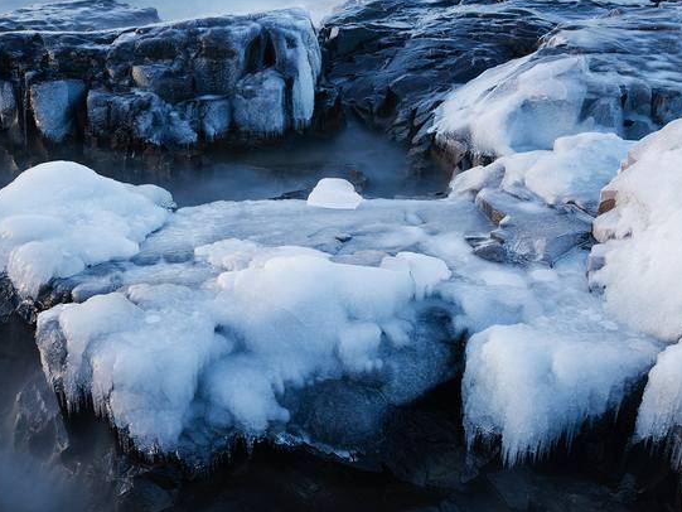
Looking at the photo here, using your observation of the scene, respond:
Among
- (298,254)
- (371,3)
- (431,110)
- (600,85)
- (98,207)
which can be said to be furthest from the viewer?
(371,3)

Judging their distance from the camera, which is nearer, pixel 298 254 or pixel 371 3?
pixel 298 254

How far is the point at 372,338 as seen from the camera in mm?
4003

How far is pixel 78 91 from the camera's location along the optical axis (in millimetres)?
8734

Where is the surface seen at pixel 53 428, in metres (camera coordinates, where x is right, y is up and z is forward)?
(-1.85, -1.11, 4.28)

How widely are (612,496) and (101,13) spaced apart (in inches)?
576

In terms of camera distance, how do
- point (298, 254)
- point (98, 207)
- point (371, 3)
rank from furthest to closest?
point (371, 3) → point (98, 207) → point (298, 254)

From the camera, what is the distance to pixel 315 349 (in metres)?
3.97

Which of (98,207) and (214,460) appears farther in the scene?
(98,207)

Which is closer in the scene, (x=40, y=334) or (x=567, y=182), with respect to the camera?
(x=40, y=334)

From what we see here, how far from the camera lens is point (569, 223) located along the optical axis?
5079 millimetres

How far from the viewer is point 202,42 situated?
8542 mm

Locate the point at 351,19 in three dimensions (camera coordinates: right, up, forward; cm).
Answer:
(22, 504, 1369)

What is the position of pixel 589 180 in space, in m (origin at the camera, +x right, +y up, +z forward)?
(2.25, 0.68, 5.69)

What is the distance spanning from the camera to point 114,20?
14.3 metres

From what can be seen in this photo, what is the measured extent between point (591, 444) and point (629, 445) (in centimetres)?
20

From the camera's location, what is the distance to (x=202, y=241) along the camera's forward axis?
5.32 m

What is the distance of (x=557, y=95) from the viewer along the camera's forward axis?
7.64 metres

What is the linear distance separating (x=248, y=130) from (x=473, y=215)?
4.21 meters

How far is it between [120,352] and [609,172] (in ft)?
14.8

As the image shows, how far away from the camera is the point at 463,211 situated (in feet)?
18.8

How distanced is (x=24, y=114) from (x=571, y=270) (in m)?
7.53

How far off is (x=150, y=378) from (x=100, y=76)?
621 cm
